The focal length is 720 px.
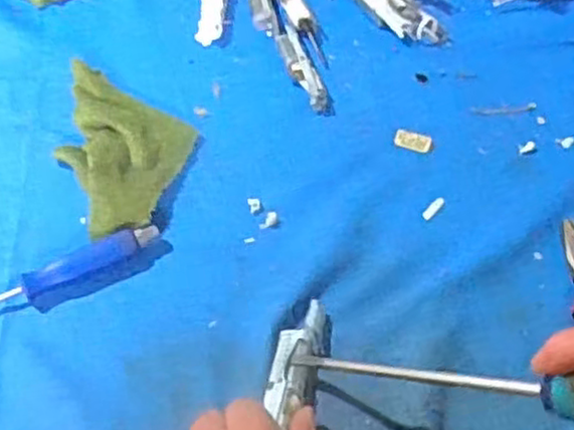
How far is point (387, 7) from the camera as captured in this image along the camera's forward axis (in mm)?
618

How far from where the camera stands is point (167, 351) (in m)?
0.422

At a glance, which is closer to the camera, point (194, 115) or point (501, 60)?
point (194, 115)

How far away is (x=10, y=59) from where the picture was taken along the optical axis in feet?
1.920

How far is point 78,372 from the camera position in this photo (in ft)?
1.351

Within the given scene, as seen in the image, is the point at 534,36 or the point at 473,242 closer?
the point at 473,242

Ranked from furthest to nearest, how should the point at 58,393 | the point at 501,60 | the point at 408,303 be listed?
the point at 501,60
the point at 408,303
the point at 58,393

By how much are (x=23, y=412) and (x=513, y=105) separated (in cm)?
41.7

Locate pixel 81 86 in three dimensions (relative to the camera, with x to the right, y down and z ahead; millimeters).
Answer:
(-157, -98, 544)

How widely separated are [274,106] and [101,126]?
134 mm

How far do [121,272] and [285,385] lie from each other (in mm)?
134

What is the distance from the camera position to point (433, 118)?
1.843 ft

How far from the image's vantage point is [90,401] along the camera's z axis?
0.401 meters

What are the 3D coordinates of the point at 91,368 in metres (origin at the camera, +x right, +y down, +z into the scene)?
(-0.114, 0.090, 0.414)

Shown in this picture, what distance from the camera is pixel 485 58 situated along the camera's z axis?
0.609 m

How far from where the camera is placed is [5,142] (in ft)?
1.724

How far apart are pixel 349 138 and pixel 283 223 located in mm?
96

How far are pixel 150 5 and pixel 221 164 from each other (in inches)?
8.45

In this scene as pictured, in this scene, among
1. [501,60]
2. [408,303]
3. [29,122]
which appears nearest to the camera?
[408,303]

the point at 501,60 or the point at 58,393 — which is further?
the point at 501,60

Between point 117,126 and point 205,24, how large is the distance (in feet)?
0.505

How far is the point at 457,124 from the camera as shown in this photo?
55.9cm

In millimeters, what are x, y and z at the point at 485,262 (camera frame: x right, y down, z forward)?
(128, 31, 476)
